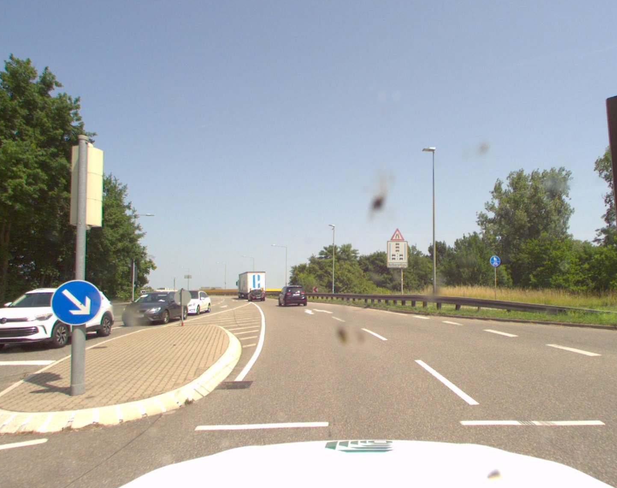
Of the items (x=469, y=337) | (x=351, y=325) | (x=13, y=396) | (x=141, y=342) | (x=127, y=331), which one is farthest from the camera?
(x=127, y=331)

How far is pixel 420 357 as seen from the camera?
7806mm

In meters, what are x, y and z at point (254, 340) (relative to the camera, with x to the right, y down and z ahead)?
(-1.48, 2.71, 11.75)

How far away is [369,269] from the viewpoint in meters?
66.7

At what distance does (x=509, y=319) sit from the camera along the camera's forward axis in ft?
43.4

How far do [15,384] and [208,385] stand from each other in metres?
2.97

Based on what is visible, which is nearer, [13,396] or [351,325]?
[13,396]

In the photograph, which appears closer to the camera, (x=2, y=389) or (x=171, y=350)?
(x=2, y=389)

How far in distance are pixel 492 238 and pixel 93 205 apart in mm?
64636

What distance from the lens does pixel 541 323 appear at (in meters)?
12.1

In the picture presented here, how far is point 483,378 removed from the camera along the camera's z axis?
593 cm

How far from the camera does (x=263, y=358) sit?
8706 mm

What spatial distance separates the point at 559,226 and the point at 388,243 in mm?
62513

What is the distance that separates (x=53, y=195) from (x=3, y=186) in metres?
3.07

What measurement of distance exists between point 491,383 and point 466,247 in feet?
214

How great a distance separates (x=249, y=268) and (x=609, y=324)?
170 ft

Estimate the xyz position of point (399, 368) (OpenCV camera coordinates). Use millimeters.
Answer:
(1604, 2149, 6941)

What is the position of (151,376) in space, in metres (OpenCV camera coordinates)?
(-2.39, 2.04, 6.57)

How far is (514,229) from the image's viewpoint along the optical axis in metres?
69.5

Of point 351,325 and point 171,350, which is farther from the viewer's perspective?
point 351,325

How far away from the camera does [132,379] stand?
6.53m

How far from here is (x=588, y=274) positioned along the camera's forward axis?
197ft

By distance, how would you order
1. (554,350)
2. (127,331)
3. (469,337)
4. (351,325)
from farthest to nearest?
(127,331)
(351,325)
(469,337)
(554,350)
